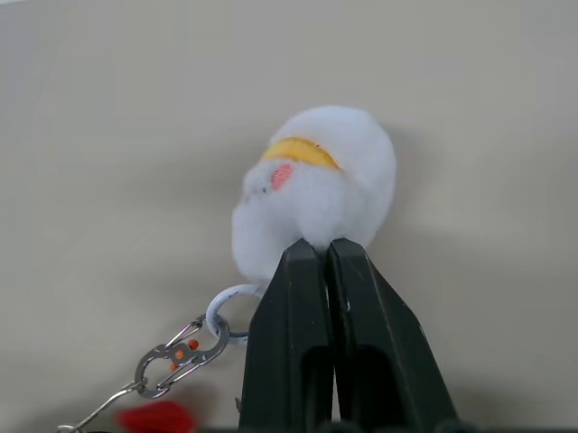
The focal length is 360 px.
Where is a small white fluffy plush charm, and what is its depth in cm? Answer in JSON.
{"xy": [316, 185], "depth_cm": 8.9}
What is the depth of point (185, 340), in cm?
12.8
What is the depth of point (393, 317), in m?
0.066
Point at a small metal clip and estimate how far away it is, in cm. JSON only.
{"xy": [181, 354], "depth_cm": 11.8}
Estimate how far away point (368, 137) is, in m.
0.108
